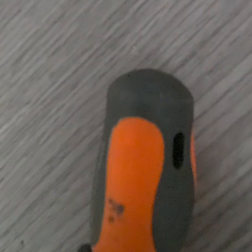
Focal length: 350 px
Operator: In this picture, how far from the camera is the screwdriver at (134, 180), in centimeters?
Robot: 8.1
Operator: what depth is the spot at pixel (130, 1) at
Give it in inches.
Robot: 4.0
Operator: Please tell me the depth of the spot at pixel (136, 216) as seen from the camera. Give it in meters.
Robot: 0.081
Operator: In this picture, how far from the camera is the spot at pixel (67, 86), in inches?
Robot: 4.3
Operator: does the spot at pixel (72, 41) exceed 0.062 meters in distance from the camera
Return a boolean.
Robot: true
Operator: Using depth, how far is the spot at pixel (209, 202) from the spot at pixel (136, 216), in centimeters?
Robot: 2.6
